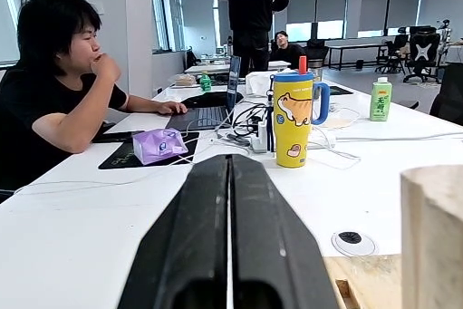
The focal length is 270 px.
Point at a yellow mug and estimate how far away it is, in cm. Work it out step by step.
Location: (294, 119)
Opposite edges: (300, 166), (302, 75)
Size in the image = sqrt((302 - 300)**2 + (166 - 75)**2) = 91 px
Actual size ~ 20.5 cm
Distance from the camera = focal length * actual size / size in the image = 270 * 20.5 / 91 = 60.8 cm
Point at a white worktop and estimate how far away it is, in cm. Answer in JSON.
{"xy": [38, 260], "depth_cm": 38.8}
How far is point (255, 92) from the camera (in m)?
1.516
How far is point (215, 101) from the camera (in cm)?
131.3
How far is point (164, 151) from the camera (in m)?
0.715
